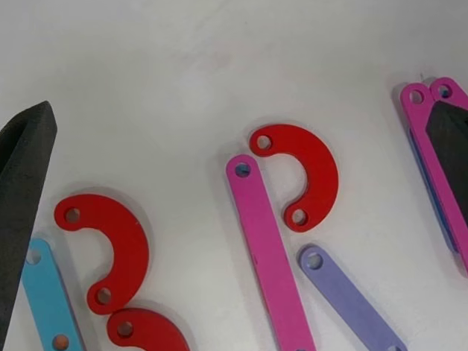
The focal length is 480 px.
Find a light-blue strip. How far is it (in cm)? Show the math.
Location: (51, 311)
Edges: (37, 326), (72, 315)
Size in the image = sqrt((72 - 37)^2 + (326 - 315)^2) = 37 px
Real size ≈ 2.0 cm
Depth = focal length * real size / size in the image = 480 * 2.0 / 37 = 25.9 cm
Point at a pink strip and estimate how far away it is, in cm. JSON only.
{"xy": [250, 195], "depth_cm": 29.0}
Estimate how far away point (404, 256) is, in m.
0.298
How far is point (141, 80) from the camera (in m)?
0.309
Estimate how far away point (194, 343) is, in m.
0.281
